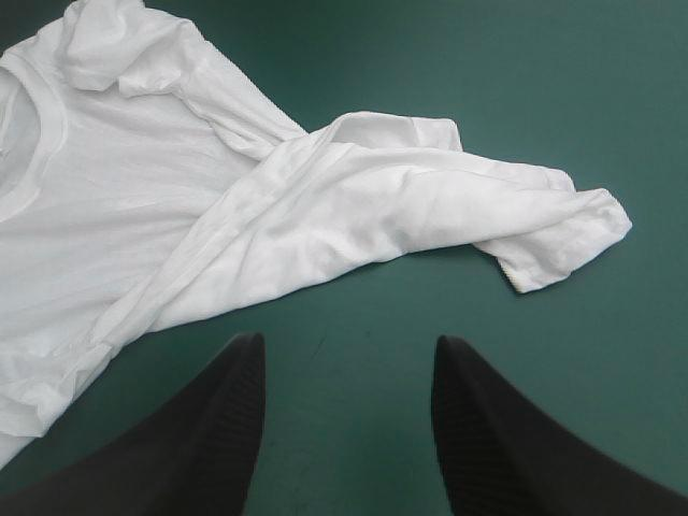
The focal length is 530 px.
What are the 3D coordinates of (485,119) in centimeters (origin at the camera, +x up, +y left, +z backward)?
(10.0, -12.6, -47.2)

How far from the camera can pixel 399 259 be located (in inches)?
17.11

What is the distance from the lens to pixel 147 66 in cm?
51.1

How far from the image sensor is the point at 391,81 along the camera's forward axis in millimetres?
495

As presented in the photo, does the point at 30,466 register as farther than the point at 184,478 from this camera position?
Yes

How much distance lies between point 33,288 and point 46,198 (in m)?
0.08

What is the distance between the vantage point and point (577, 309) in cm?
40.7

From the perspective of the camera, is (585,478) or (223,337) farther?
(223,337)

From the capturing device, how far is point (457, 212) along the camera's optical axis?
41.1cm

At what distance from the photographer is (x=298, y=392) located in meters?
0.40

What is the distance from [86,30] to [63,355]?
309mm

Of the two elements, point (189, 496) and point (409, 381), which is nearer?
point (189, 496)

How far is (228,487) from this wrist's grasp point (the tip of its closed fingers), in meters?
0.04

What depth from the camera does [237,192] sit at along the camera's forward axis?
0.45m

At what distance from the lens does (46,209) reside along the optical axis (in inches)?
18.45

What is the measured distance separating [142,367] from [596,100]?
0.44m

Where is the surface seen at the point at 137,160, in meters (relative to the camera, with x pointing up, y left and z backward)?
(0.065, 0.185, -0.481)

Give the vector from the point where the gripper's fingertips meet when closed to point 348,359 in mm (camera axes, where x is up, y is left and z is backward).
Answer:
(-65, -3, -286)

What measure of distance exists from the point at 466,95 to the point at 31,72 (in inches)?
16.40

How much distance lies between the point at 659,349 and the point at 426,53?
0.32 m

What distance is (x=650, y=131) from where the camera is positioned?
45.5 cm

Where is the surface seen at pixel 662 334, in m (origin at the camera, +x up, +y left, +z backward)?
(-0.075, -0.236, -0.395)

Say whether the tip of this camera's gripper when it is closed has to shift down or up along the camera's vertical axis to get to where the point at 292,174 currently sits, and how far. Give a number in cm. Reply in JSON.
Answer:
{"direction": "up", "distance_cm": 8.3}

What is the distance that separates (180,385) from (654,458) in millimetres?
343

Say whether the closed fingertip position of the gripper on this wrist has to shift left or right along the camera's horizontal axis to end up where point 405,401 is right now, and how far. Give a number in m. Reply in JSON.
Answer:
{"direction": "right", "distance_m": 0.045}
